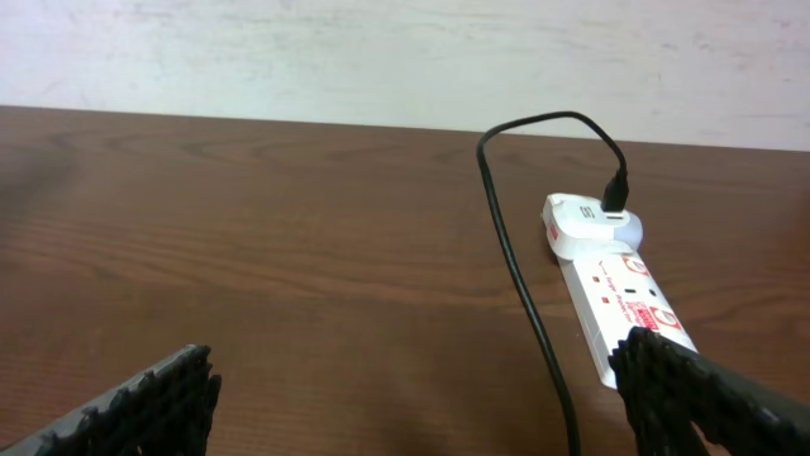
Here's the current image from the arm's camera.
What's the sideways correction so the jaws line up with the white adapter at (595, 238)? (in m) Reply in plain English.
For the fingers to line up with the white adapter at (595, 238), the hand should shift 0.150m to the right.
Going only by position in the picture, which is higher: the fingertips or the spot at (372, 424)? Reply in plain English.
The fingertips are higher in the picture.
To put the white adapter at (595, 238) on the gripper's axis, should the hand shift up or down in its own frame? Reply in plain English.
To aim directly at the white adapter at (595, 238), the end effector must shift, in its own frame, down.
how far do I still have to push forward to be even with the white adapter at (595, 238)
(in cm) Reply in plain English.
Along where the gripper points, the separation between its tips and the white adapter at (595, 238) is 21.6cm.
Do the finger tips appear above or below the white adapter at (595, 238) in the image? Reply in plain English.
The finger tips appear below the white adapter at (595, 238) in the image.
